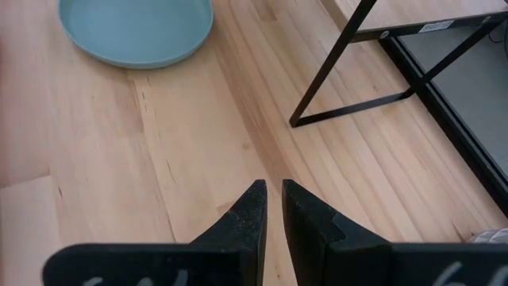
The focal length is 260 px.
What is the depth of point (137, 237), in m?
0.23
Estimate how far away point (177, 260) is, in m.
0.03
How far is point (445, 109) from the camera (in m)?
0.36
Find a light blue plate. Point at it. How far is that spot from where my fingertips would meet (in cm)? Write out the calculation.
Where the fingertips would meet: at (277, 188), depth ≈ 10.9 cm
Light blue plate: at (140, 34), depth ≈ 32.8 cm
Ahead = object depth - fingertip depth = 32.8 - 10.9 = 21.9 cm
Right of the fingertips ≈ -15.4 cm
Down from the fingertips ≈ -16.0 cm
Total distance = √(ahead² + right² + down²) = √(21.9² + (-15.4)² + (-16.0)²) = 31.2 cm
